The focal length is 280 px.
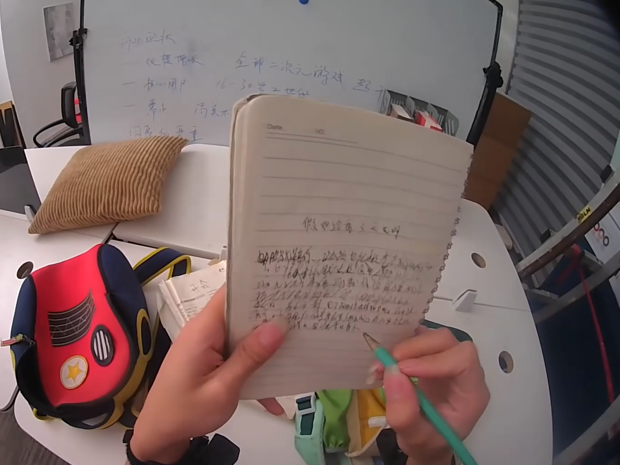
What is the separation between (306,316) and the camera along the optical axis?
0.576 ft

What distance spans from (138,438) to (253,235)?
0.561ft

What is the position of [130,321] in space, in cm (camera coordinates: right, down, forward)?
(-24.1, 12.2, 31.1)

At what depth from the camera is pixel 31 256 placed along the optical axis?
440mm

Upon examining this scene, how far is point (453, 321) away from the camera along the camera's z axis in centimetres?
53.5

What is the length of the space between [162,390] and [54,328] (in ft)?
1.263

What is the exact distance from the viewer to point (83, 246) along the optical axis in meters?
0.522

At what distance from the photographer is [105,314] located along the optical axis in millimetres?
309

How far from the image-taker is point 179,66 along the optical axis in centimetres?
72.4

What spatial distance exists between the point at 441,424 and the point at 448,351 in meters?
0.050

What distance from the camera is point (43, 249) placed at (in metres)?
0.468

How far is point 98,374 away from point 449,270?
778 millimetres

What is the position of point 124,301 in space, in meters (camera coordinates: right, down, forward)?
(-0.264, 0.100, 0.332)

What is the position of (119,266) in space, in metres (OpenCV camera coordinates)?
(-0.328, 0.057, 0.404)

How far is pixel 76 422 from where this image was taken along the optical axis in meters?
0.219

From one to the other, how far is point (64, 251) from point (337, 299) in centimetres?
68.9

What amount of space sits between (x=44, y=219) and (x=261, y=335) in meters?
0.703

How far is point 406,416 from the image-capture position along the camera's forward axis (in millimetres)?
135
